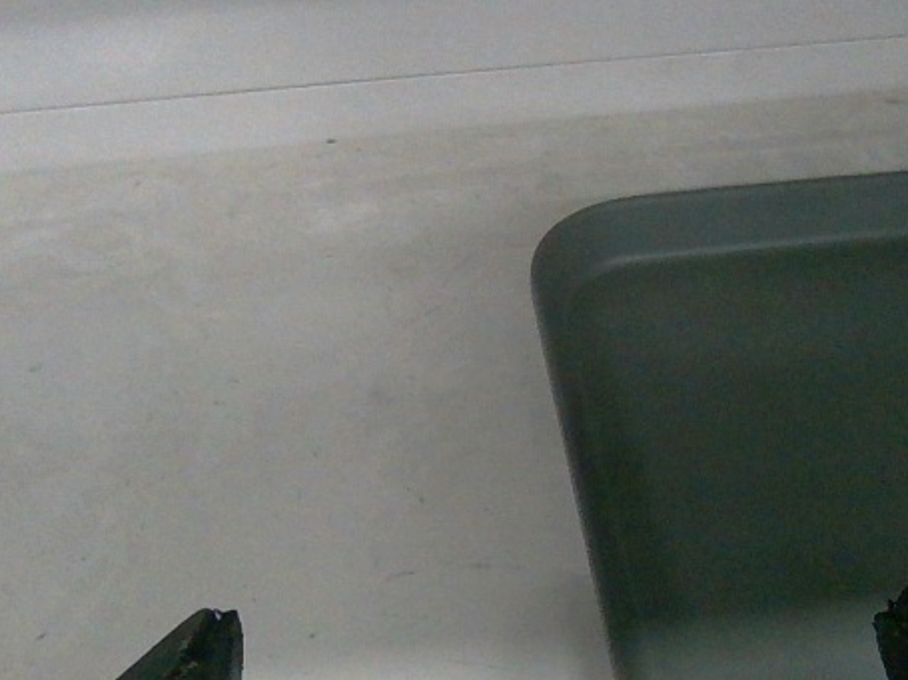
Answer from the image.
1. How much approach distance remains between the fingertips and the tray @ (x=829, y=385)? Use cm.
Close to 10 cm.
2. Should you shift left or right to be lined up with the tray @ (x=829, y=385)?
That's right.
